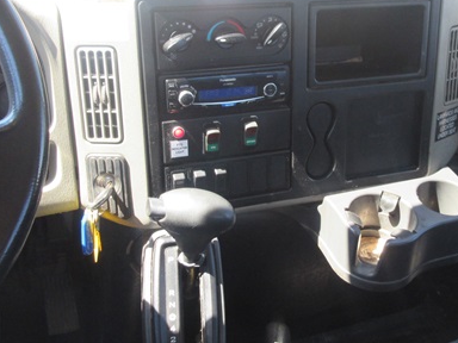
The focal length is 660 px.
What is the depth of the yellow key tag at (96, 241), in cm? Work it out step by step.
Edge pixels: (94, 219), (97, 263)
True size ≈ 8.2 cm
Size in the image = √((97 − 94)² + (263 − 219)²) = 44 px
Depth = focal length × true size / size in the image = 660 × 8.2 / 44 = 123.0 cm
